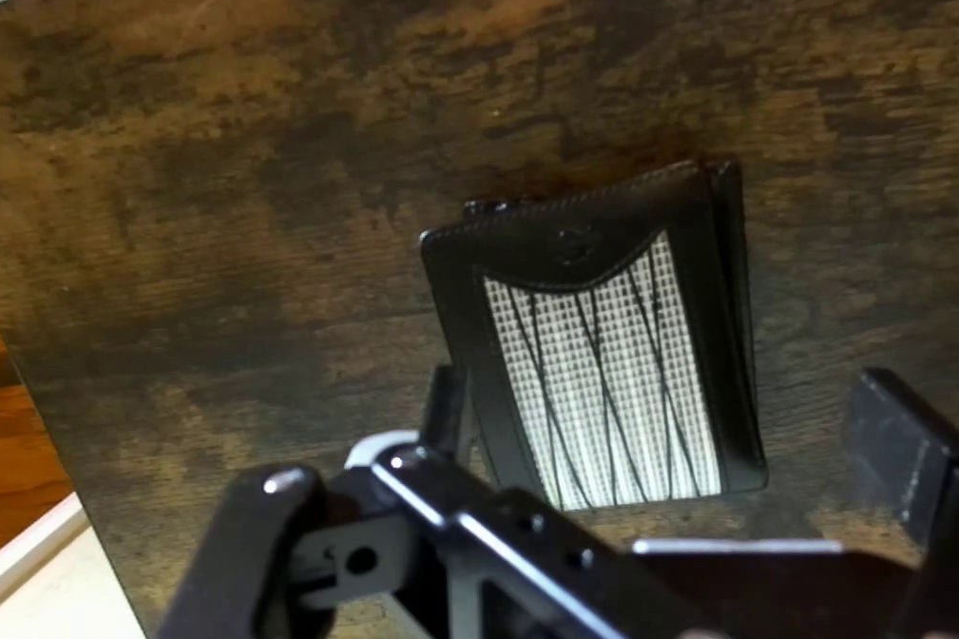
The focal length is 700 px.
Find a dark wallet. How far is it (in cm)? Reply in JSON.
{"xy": [591, 293], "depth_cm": 21.2}
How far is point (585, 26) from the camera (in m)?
0.212
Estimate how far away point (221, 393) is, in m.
0.281
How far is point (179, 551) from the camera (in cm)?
31.5
